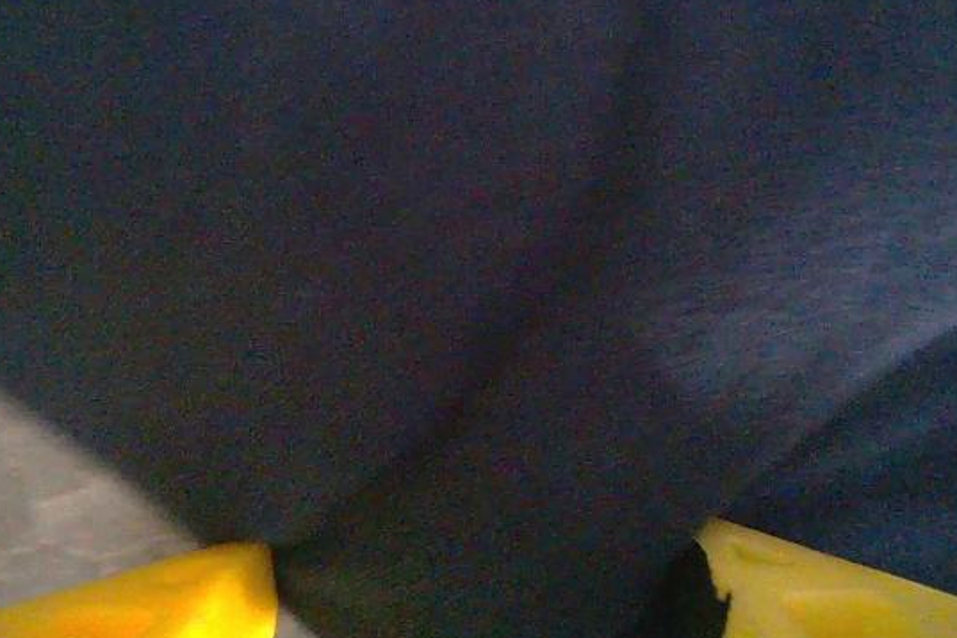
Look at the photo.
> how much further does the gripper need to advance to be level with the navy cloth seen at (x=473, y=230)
1.0 in more.
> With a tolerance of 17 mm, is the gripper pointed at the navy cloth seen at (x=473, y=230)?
No
